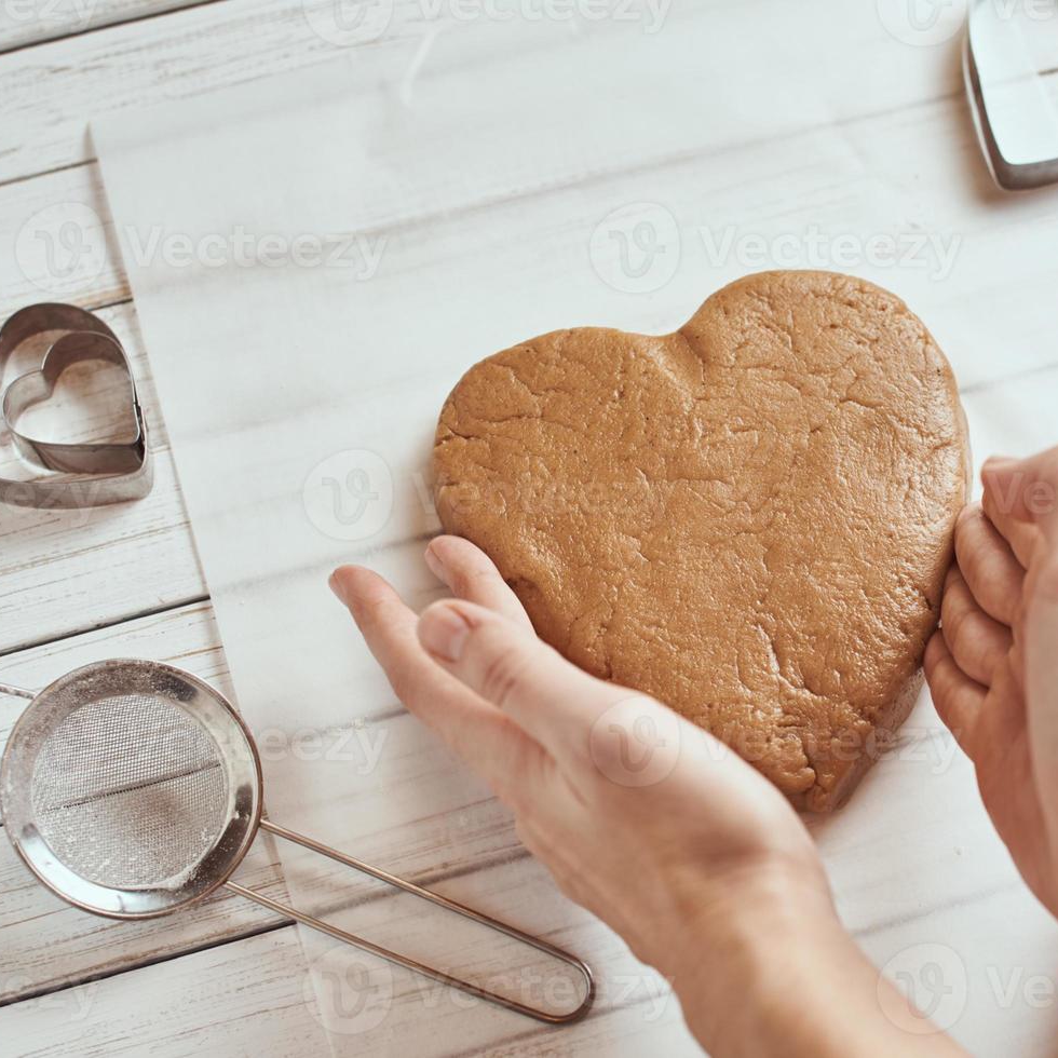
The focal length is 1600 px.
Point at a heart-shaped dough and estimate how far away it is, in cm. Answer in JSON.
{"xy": [728, 510], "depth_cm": 48.6}
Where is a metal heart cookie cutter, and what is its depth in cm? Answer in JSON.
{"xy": [35, 388], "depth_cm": 52.8}
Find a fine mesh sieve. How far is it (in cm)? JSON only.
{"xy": [166, 803], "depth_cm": 48.5}
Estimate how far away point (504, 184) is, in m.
0.559
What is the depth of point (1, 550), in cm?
52.0
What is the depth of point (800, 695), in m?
0.473
